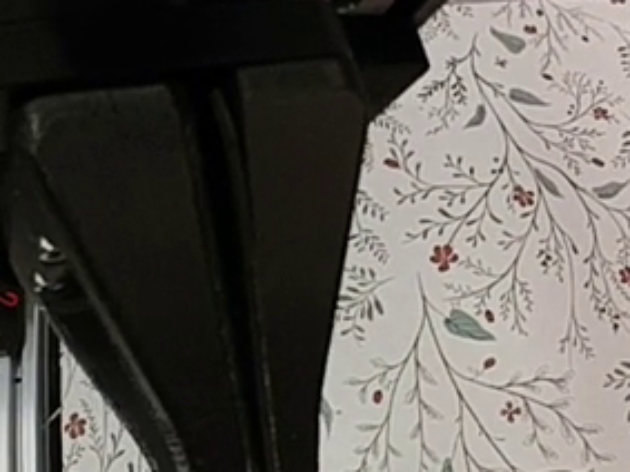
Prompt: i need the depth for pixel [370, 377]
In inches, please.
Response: 17.5 inches

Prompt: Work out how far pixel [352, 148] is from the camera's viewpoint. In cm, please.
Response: 10.4 centimetres

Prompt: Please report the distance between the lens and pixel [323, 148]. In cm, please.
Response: 10.2 centimetres

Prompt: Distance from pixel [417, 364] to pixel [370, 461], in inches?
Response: 2.6 inches

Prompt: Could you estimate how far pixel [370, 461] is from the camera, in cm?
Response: 41.9 centimetres

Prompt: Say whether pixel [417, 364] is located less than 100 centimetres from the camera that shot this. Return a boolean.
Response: true

